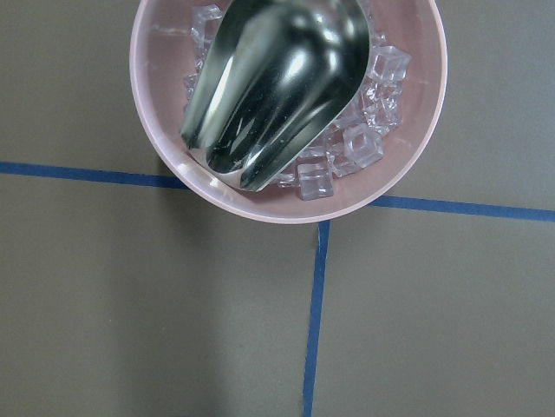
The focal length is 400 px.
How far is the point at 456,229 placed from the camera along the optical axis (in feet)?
1.183

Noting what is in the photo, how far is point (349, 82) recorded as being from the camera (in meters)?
0.259

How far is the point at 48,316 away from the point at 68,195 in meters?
0.107

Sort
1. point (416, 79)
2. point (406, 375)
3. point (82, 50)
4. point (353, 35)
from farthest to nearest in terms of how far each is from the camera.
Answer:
point (406, 375), point (82, 50), point (416, 79), point (353, 35)

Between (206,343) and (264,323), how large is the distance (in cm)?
5.4

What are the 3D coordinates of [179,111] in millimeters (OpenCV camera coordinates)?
(-75, -72, 304)

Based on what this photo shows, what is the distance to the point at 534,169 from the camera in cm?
36.1

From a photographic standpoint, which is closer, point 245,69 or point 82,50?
point 245,69

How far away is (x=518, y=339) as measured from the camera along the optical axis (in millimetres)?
368

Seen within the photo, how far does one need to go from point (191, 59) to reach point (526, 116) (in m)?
0.296

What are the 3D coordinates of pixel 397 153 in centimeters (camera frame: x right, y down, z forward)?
(8.3, -3.8, 28.0)

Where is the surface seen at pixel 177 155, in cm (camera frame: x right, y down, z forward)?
(-6.7, -3.4, 26.7)

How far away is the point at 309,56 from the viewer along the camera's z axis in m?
0.265

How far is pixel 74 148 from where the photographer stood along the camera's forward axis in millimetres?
344

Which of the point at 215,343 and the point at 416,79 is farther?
the point at 215,343

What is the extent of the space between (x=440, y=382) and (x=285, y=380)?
14.2cm

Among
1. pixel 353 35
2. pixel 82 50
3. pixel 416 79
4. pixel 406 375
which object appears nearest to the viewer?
pixel 353 35

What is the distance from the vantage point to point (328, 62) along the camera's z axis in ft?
0.865

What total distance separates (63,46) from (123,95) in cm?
6.4

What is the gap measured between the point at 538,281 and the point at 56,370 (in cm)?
44.0

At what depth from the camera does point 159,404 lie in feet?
1.171

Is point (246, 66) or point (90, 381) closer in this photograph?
point (246, 66)

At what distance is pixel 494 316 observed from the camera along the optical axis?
1.201ft
